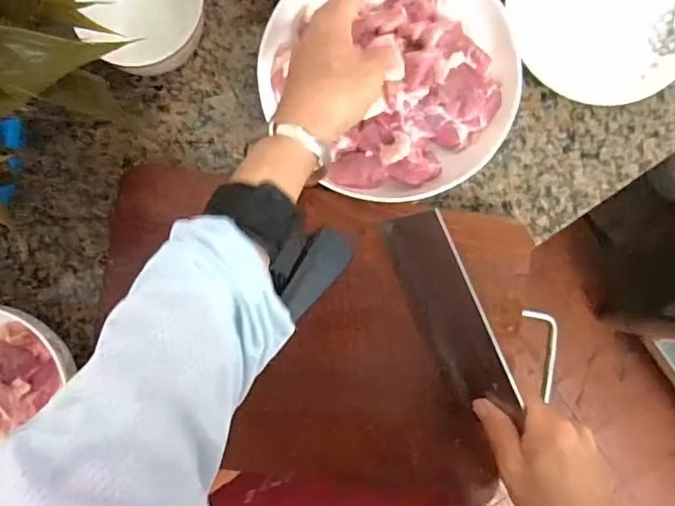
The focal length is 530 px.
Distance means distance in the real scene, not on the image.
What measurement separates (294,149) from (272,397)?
0.820 feet

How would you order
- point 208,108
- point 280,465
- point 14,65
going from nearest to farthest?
point 14,65 < point 280,465 < point 208,108

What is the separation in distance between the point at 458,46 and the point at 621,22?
0.629ft

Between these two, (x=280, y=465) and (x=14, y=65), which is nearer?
(x=14, y=65)

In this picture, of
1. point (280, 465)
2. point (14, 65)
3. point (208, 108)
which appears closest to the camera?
point (14, 65)

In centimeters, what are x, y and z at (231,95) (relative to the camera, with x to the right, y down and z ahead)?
(-10.4, -15.1, 49.8)

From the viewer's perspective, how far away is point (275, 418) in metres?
0.458

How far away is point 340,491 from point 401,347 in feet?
0.436

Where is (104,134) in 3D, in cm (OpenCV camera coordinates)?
(-21.9, -11.1, 47.3)

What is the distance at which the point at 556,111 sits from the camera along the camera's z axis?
52.0 cm

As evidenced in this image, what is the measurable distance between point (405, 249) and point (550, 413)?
0.174 metres

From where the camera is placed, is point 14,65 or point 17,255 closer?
point 14,65

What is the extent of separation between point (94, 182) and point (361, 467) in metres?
0.353

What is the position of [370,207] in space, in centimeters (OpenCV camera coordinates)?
(2.7, -4.0, 47.2)

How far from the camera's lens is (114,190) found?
482 millimetres

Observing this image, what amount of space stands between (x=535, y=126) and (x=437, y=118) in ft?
0.346

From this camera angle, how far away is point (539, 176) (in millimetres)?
515

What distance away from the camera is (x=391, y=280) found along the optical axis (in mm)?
479

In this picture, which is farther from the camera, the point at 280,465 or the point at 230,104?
the point at 230,104

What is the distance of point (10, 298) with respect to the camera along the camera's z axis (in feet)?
1.553

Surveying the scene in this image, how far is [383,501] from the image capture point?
0.442 metres

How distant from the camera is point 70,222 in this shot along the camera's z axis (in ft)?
1.560

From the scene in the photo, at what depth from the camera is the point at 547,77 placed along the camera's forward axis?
553 mm
